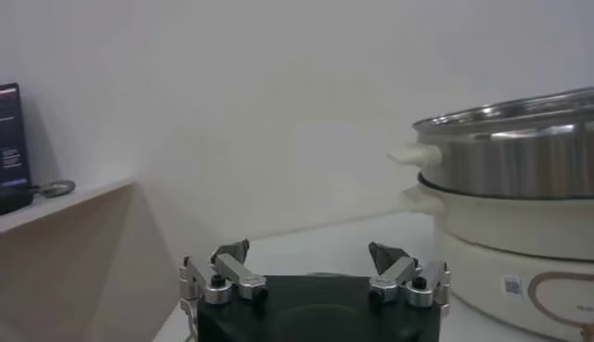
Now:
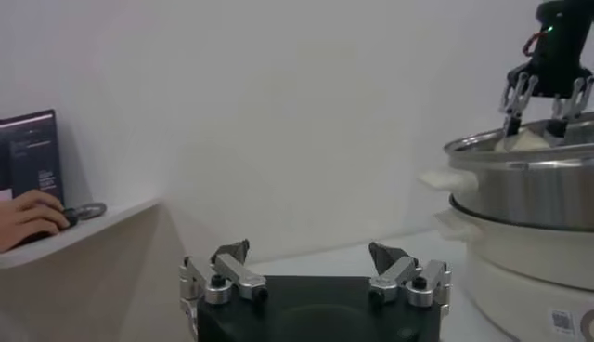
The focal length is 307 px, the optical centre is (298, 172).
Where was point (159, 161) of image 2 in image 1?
[132, 139]
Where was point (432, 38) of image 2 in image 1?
[409, 19]
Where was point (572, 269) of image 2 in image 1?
[523, 237]
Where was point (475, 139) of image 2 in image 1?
[445, 119]
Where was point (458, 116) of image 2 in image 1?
[433, 99]
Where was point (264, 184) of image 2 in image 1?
[241, 164]
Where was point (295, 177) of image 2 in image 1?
[272, 158]
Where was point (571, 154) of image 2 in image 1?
[527, 125]
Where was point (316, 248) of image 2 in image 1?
[293, 229]
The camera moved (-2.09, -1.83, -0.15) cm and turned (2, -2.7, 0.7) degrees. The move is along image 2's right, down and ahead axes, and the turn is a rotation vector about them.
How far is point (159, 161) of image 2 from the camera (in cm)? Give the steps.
Same point in image 1: (132, 139)
Lens distortion: small
With the camera's turn undone = (132, 139) rotated by (-2, 2.7, -0.7) degrees = (150, 152)
Disparity in x = 150 - 159 = -9 px, too small to triangulate
Estimated depth ≈ 71.2 cm
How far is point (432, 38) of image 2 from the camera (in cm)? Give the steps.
Same point in image 1: (409, 19)
Lens distortion: small
With the camera's turn undone = (409, 19) rotated by (-2, 2.7, -0.7) degrees = (422, 28)
Disparity in x = 422 - 432 = -10 px
Pixels from centre = 422 - 298 = 124 px
Depth = (focal length * move right - pixels from centre * move ahead) / disparity = (307 * (-2.09) - 124 * (-0.15)) / (-10) = (-641.63 - (-18.6)) / (-10) = -623.03 / (-10) = 62.3 cm
